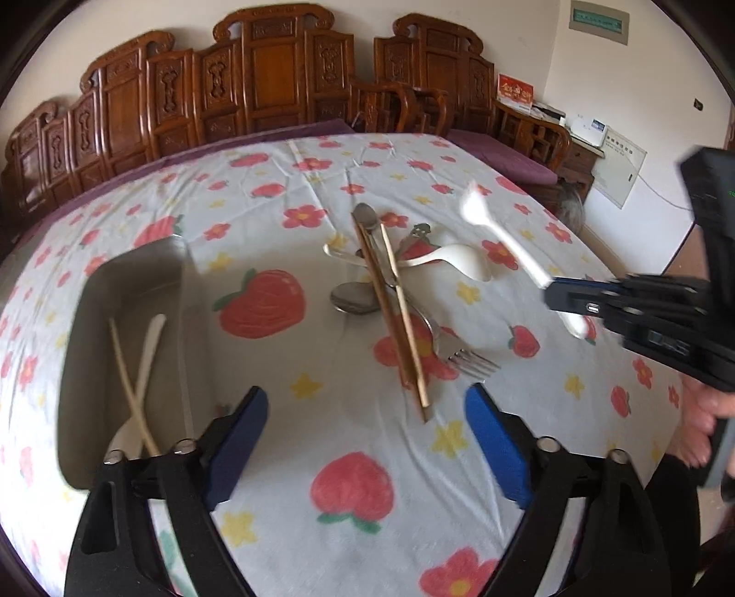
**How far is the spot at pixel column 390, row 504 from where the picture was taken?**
0.142 m

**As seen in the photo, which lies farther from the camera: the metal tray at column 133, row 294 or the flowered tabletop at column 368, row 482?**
the metal tray

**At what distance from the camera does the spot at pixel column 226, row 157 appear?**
0.465 m

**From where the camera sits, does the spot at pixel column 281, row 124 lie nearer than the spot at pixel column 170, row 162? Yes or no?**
no

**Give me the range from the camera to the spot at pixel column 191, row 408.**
0.119 m

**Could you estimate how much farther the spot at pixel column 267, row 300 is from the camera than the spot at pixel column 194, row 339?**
0.070 m

